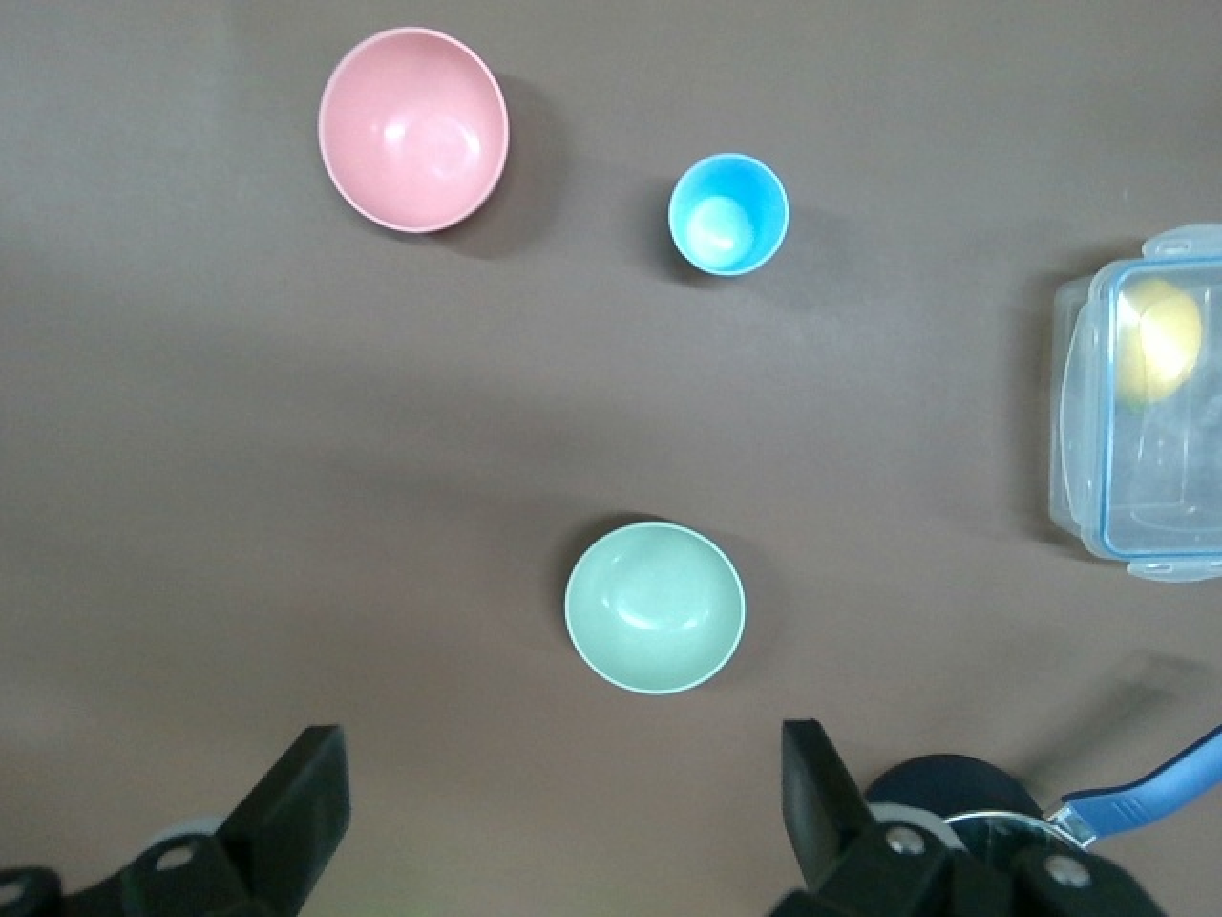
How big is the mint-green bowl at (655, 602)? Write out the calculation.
Real size: about 13.6 cm
Edge pixels: (592, 545), (717, 669)
Size in pixels = sqrt((717 - 592)^2 + (669 - 545)^2) = 176 px
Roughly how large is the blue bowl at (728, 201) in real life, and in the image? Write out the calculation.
Real size: about 8.6 cm
Edge pixels: (728, 153), (728, 276)
Size in pixels = 276 - 153 = 123 px
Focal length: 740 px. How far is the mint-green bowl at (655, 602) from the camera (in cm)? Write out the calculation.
Distance from the camera = focal length * real size / size in pixels = 740 * 13.6 / 176 = 57.2 cm
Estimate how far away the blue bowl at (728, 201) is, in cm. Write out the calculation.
Distance from the camera = focal length * real size / size in pixels = 740 * 8.6 / 123 = 51.7 cm
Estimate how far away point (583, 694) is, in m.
0.62
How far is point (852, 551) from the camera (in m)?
0.59
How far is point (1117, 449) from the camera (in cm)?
51.3
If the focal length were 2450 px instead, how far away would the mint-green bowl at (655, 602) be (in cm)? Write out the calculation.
Distance from the camera = focal length * real size / size in pixels = 2450 * 13.6 / 176 = 189.3 cm
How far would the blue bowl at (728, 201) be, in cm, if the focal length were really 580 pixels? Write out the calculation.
Distance from the camera = focal length * real size / size in pixels = 580 * 8.6 / 123 = 40.6 cm
